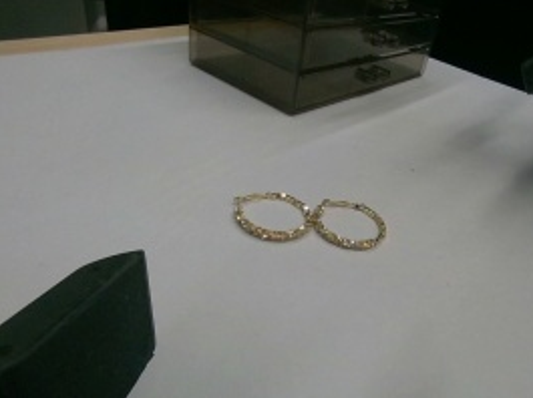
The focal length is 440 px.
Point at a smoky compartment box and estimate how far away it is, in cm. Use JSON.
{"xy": [308, 51], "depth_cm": 33.1}
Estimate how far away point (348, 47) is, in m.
0.37
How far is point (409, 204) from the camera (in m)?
0.29
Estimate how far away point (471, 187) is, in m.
0.32
